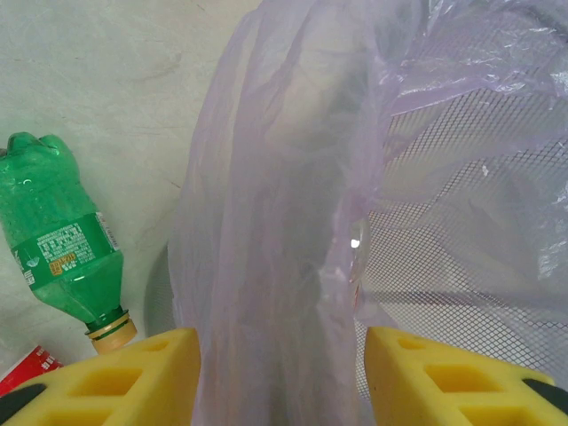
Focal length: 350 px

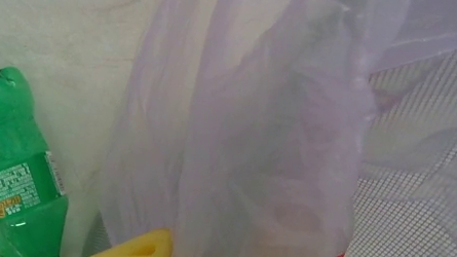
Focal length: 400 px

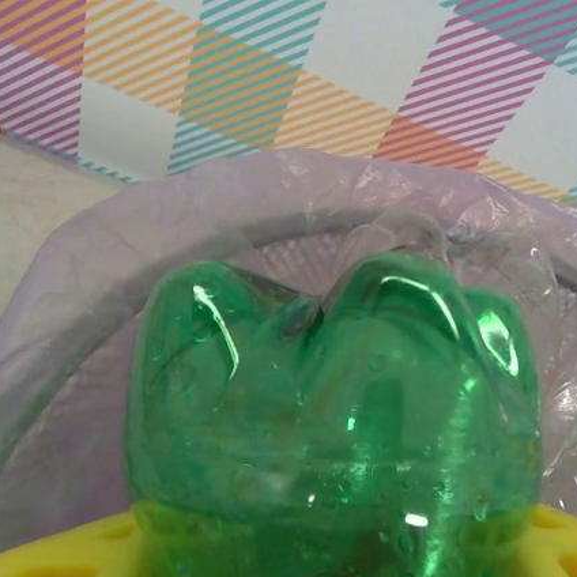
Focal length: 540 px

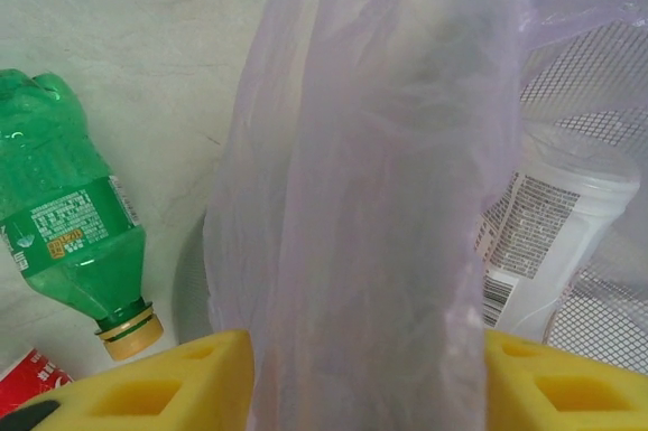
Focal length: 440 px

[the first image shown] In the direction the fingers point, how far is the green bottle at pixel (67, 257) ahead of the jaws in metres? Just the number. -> 0.12
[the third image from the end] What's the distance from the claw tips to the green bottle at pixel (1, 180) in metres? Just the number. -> 0.19
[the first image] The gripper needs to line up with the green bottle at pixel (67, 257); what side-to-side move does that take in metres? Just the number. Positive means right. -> -0.14
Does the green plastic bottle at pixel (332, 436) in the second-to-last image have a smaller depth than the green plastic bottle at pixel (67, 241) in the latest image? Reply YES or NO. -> YES.
